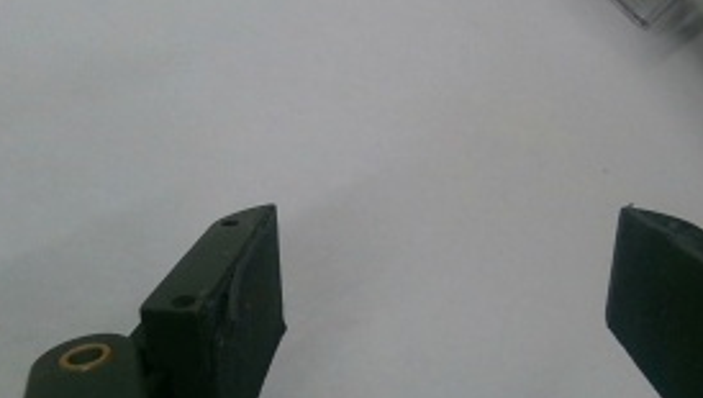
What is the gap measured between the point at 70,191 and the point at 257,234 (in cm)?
8.6

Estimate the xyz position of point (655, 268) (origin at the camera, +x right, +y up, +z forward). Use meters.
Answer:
(0.052, -0.012, 0.090)

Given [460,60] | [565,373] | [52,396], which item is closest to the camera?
[52,396]

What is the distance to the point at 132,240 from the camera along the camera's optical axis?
6.09 inches

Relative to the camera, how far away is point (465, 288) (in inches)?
7.29

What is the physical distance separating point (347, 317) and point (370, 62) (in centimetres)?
10.7

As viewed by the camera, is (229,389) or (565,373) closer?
(229,389)

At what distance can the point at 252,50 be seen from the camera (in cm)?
20.6

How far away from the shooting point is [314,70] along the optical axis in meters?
0.212

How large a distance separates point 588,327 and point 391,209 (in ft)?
0.279

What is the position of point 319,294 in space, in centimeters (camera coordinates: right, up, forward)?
(-0.9, -2.8, 16.6)

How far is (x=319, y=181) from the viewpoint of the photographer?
18.7 centimetres

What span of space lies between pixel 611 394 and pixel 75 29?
214mm

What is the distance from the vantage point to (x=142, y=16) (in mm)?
196

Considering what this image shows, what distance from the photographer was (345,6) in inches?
9.32

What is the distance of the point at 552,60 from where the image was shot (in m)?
0.274

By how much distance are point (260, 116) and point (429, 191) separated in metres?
0.064

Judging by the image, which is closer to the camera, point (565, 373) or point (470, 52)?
point (565, 373)

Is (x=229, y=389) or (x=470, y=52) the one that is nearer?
(x=229, y=389)

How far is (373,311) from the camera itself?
169 mm

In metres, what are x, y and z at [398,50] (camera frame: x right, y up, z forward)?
(0.020, 0.061, 0.235)

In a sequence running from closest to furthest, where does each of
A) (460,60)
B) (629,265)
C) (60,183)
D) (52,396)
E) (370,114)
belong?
(52,396) < (629,265) < (60,183) < (370,114) < (460,60)

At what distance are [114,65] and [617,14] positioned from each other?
0.278 metres
